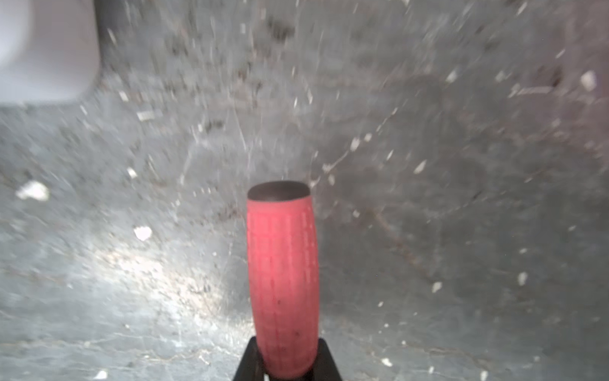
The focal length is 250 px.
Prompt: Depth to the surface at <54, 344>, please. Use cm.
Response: 11.5 cm

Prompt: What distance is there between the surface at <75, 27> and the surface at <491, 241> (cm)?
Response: 21.1 cm

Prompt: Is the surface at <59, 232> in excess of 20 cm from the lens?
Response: no

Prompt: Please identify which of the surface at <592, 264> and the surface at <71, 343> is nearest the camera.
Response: the surface at <71, 343>

